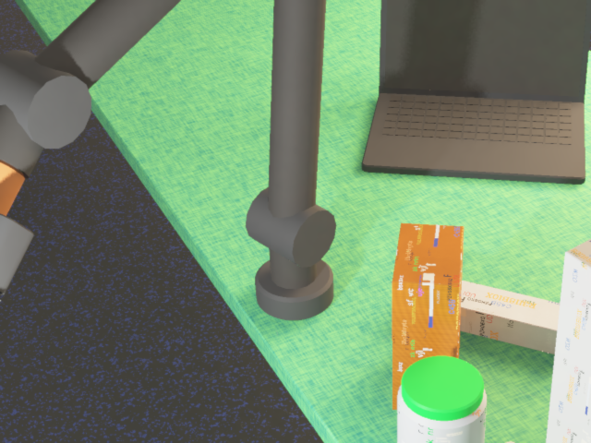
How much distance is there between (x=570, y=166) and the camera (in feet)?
5.412

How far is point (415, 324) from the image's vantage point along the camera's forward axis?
1233 mm

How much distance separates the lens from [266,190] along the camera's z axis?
4.616 feet

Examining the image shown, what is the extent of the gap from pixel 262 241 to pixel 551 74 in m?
0.603

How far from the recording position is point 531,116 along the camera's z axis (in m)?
1.759

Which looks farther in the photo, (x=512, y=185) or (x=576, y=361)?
(x=512, y=185)

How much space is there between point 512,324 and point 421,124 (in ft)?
1.534

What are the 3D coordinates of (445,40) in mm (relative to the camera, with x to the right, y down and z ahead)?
(220, -265, 1787)

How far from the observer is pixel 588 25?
174.3 centimetres

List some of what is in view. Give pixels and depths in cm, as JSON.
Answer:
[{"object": "jar", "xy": [441, 402], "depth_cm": 115.4}]

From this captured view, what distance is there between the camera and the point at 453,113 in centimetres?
177.5

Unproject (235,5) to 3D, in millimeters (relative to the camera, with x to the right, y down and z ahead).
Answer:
(-105, -378, 2131)

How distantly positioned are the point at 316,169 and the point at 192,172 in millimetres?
383

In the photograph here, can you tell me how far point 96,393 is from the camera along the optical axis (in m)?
2.334

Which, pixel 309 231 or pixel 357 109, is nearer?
pixel 309 231

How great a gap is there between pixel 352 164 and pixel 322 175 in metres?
0.048

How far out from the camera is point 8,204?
3.645 ft

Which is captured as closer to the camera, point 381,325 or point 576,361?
point 576,361
